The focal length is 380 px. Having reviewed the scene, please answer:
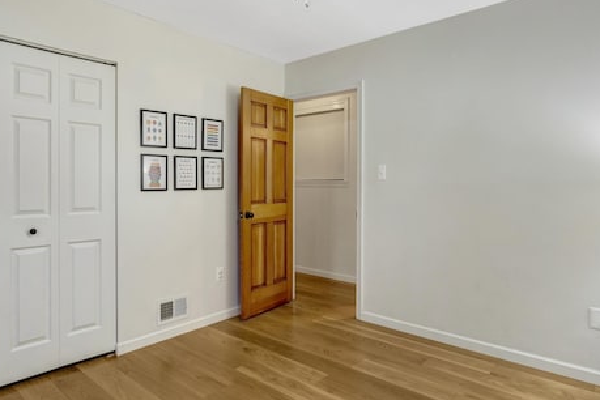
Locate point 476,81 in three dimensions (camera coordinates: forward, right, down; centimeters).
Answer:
(286, 124, -84)

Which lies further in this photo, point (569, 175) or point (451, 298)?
point (451, 298)

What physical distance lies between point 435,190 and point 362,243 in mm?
765

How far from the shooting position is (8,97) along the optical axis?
6.73ft

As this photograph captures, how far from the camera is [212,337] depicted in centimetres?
297

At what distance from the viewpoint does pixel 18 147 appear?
2.10 meters

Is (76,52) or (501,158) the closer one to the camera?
(76,52)

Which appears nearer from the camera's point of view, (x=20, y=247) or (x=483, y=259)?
(x=20, y=247)

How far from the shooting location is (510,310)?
2794 mm

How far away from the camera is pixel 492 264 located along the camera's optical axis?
112 inches

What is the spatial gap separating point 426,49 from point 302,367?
2.51 m

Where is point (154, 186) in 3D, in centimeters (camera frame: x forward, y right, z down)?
(279, -110, -10)

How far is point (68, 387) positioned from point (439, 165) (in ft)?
9.54

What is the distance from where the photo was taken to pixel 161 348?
9.05ft

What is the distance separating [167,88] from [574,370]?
331 cm

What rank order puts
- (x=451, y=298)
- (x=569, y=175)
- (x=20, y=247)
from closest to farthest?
(x=20, y=247) → (x=569, y=175) → (x=451, y=298)

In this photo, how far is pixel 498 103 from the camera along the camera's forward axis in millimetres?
2784

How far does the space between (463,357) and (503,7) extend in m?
2.40

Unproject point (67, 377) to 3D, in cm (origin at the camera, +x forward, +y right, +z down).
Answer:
(227, -144, 110)

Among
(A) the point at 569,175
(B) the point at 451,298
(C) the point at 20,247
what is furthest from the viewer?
(B) the point at 451,298

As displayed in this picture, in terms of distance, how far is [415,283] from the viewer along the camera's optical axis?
3.19 meters

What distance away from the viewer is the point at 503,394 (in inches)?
92.9

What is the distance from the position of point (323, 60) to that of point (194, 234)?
6.60ft
